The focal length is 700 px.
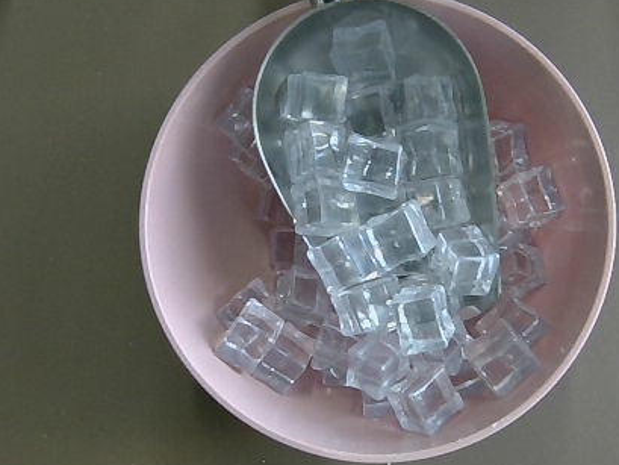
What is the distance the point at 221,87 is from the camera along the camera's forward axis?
0.324 m

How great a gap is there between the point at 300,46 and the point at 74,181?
0.183m

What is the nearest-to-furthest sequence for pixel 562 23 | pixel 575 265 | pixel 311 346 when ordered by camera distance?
1. pixel 575 265
2. pixel 311 346
3. pixel 562 23

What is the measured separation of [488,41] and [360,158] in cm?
7.6

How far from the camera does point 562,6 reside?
39.3 cm

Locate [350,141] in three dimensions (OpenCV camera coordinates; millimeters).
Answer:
(18, -39, 305)

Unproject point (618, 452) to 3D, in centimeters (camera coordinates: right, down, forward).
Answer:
(16.4, 11.7, 35.6)

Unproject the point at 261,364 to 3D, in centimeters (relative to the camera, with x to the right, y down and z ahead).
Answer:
(-2.2, 6.0, 31.8)

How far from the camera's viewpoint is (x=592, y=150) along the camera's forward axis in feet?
0.941

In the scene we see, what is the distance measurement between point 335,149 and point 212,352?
0.350 ft

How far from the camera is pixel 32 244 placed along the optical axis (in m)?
0.415

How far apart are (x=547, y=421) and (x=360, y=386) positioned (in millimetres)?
122

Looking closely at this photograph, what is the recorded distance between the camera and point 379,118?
1.019 feet

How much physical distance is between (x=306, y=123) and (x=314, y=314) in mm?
87

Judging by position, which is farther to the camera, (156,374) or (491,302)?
(156,374)

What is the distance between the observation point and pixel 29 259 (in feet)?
1.360

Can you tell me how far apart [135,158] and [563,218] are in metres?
0.240

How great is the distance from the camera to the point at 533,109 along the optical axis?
0.318m

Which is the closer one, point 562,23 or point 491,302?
point 491,302

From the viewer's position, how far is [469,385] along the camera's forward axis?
0.984ft

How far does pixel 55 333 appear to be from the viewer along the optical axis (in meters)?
0.406

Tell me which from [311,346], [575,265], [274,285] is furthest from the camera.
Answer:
[274,285]

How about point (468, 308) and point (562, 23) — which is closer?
point (468, 308)
